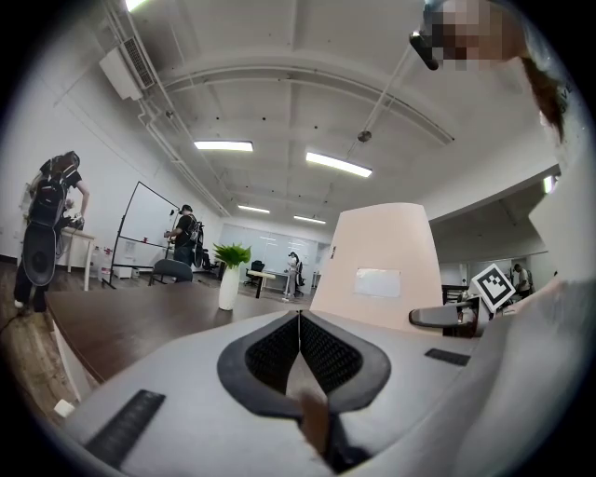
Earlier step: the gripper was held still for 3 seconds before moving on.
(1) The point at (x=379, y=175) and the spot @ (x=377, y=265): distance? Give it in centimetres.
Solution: 401 centimeters.
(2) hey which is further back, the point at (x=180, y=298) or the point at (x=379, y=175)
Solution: The point at (x=379, y=175).
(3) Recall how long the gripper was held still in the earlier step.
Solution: 3 seconds
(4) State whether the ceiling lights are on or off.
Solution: The ceiling lights are on.
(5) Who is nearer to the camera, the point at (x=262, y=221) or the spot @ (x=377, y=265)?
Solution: The spot @ (x=377, y=265).
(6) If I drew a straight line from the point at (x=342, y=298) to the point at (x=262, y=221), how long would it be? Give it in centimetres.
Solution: 595 centimeters.
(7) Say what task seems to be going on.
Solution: Handling an object with a gripper
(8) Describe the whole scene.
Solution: A fisheye view shows a large room with white walls, a white ceiling and long lights. A gripper with black fingers is in the foreground, near a dark brown table and a white vase holding a green plant. Several people are standing around the room, some wearing gear on their backs.
